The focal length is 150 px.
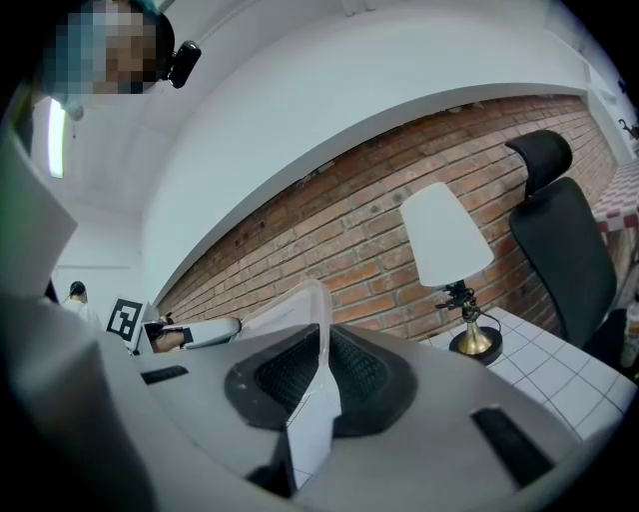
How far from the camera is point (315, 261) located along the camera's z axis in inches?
21.72

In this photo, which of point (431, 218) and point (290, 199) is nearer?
point (431, 218)

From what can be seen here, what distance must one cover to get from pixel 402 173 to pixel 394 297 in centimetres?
41.5

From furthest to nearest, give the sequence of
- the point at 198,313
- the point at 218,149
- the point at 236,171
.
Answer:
the point at 198,313 > the point at 218,149 > the point at 236,171

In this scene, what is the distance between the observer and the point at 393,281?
45.0 cm

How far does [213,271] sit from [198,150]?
768 millimetres

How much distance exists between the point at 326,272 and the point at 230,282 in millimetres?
564

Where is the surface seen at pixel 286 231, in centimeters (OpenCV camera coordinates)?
(-15.3, -8.6, 60.4)

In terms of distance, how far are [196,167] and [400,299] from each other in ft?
4.09

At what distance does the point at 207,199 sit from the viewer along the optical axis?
611 millimetres

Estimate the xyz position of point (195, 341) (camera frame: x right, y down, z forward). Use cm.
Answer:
(-15.4, 10.7, 13.2)

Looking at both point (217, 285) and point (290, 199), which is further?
point (217, 285)

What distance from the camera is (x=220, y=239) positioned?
2.558ft

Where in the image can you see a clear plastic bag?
[297,318]

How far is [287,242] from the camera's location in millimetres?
600

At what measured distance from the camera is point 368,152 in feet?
1.59

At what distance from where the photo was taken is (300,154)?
42.9 centimetres

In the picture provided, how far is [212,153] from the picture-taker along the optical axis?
627 mm
